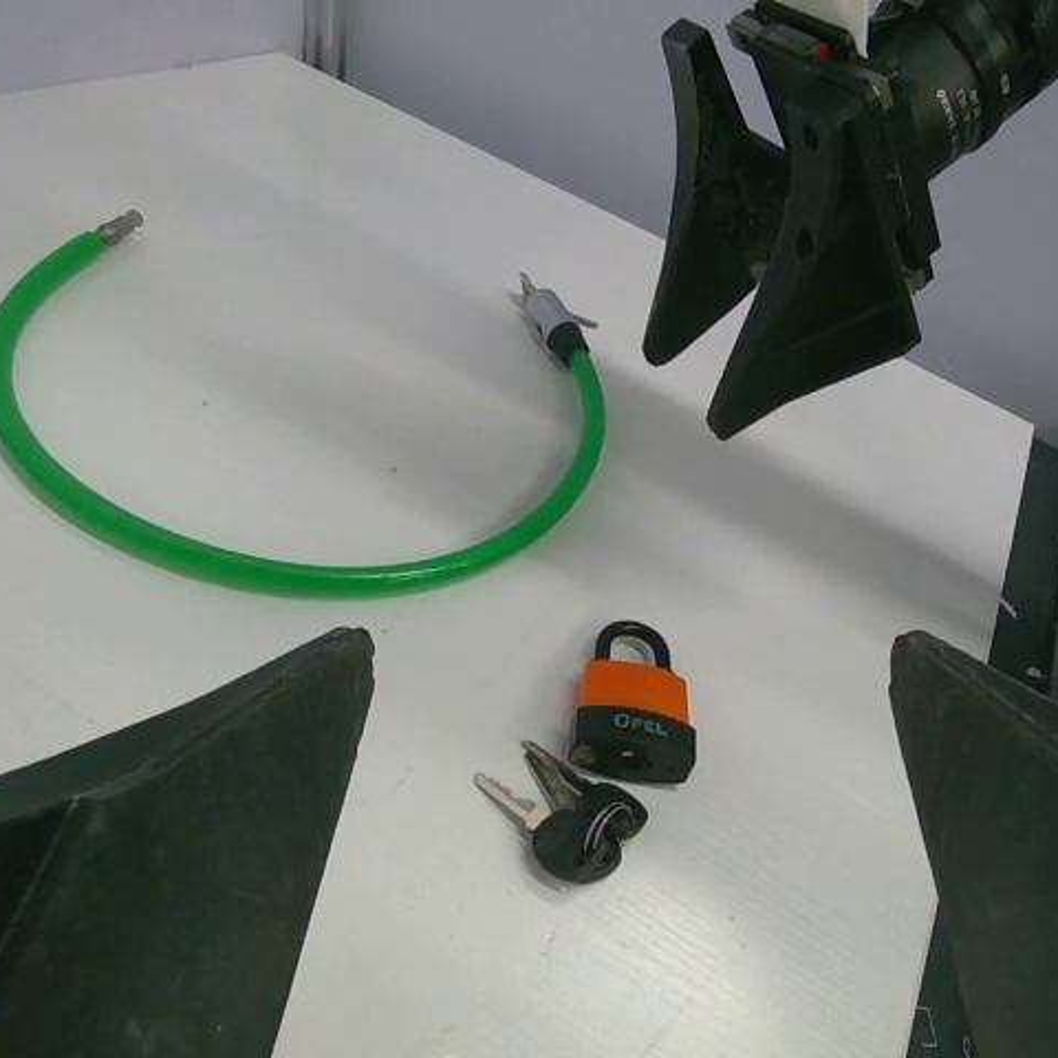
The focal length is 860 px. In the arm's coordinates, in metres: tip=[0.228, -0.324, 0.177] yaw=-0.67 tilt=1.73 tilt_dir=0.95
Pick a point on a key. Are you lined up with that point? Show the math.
Key: pixel (558, 832)
Going straight down, the gripper lands at: (473, 1006)
Offset right in the image ≈ 0.018 m
Offset up in the image ≈ 0.053 m
Image right, in the arm's axes = (cos(yaw), sin(yaw)) = (cos(-0.67), sin(-0.67)) = (0.784, -0.621)
Image up, in the arm's axes = (-sin(yaw), cos(yaw)) = (0.621, 0.784)
Move = offset right × image right + offset up × image up = 0.018 × (0.784, -0.621) + 0.053 × (0.621, 0.784) = (0.047, 0.030) m
New position = tip + move = (0.228, -0.324) + (0.047, 0.030) = (0.275, -0.294) m
Length of the move = √(0.047² + 0.030²) = 0.056 m
Lined up (within 0.02 m)? 0.056 ≥ 0.02, so no
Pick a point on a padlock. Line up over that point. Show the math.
Padlock: pixel (635, 737)
Going straight down, the gripper lands at: (473, 1006)
Offset right in the image ≈ 0.041 m
Offset up in the image ≈ 0.086 m
Image right, in the arm's axes = (cos(yaw), sin(yaw)) = (cos(-0.67), sin(-0.67)) = (0.784, -0.621)
Image up, in the arm's axes = (-sin(yaw), cos(yaw)) = (0.621, 0.784)
Move = offset right × image right + offset up × image up = 0.041 × (0.784, -0.621) + 0.086 × (0.621, 0.784) = (0.086, 0.042) m
New position = tip + move = (0.228, -0.324) + (0.086, 0.042) = (0.314, -0.282) m
Length of the move = √(0.086² + 0.042²) = 0.096 m
Lined up before the move (within 0.02 m)? 0.096 ≥ 0.02, so no
